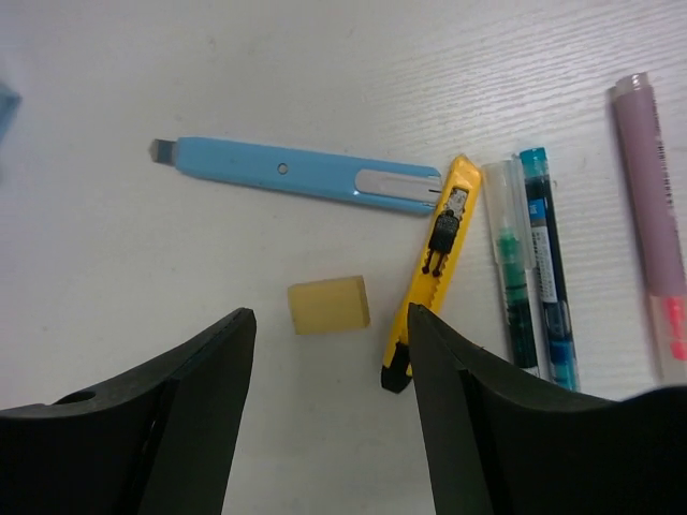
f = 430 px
* **the beige eraser near (325,306) longest dimension (meters):** 0.034
* **the blue-and-silver utility knife near (388,185) real width (meters):** 0.018
* **the beige eraser near (325,306) width across (meters):** 0.023
* **measured distance the blue-and-silver utility knife near (388,185) to the beige eraser near (325,306) (meters):** 0.057
